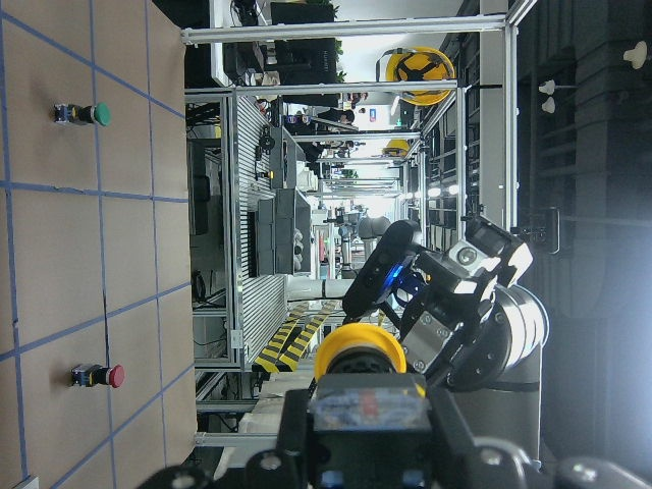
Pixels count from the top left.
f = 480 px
The surface at (535, 308) and the surface at (145, 200): distance? In inches, please.
36 inches

Determine whether the surface at (145, 200) is located at a distance greater than 30 inches from the camera.
yes

hey which is further back, the surface at (413, 335) or the surface at (535, 308)
the surface at (535, 308)

What's the camera's distance to the surface at (414, 462)? In inches, please.
5 inches

How far apart, point to point, are the surface at (414, 462) and the surface at (430, 88)? In inches, please.
81 inches

Checking: how far is the surface at (54, 70) from my camera right now? In inches, please.
30 inches

how much behind the surface at (56, 405) is the surface at (430, 88)
In inches, please.
51 inches

What distance separates the surface at (413, 335) from the surface at (54, 70)? In inches, please.
30 inches

